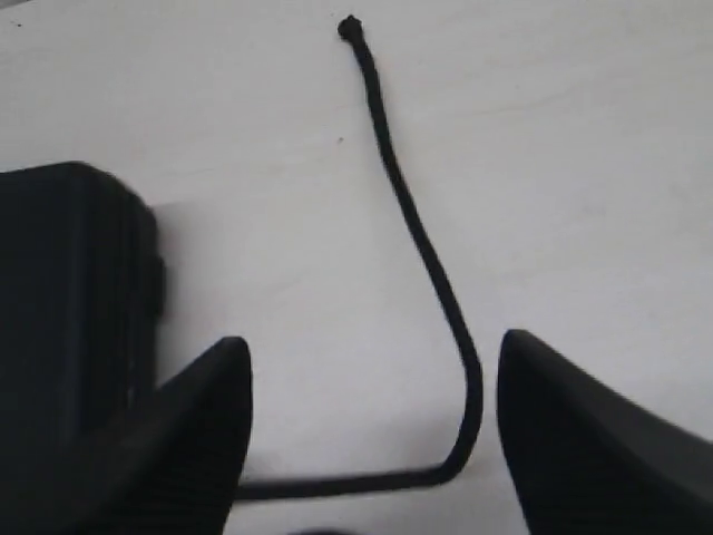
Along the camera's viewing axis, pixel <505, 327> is 24.1 centimetres out.
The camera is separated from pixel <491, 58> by 28.7 centimetres.
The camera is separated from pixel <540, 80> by 27.8 centimetres.
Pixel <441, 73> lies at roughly 28.9 centimetres from the camera.
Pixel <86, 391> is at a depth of 20.5 centimetres.
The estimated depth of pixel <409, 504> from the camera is 22.6 centimetres.
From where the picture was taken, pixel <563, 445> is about 8.7 centimetres away.
